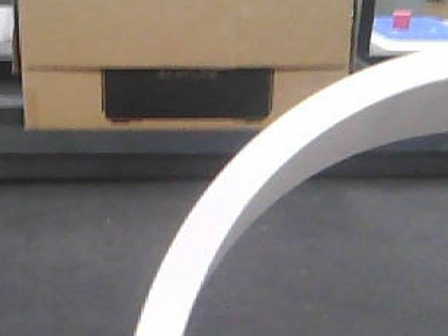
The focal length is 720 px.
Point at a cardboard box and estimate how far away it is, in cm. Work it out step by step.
Location: (182, 42)
Opposite edges: (23, 51), (351, 48)
Apparent size = √((351 − 23)² + (51 − 48)²) = 328 px
Physical size ≈ 45.5 cm
Distance from the camera = focal length × physical size ÷ apparent size = 720 × 45.5 ÷ 328 = 99.9 cm
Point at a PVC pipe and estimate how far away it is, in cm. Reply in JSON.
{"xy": [262, 173], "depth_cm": 11.3}
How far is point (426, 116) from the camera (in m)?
0.141
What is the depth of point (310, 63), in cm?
100.8
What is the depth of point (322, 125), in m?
0.116
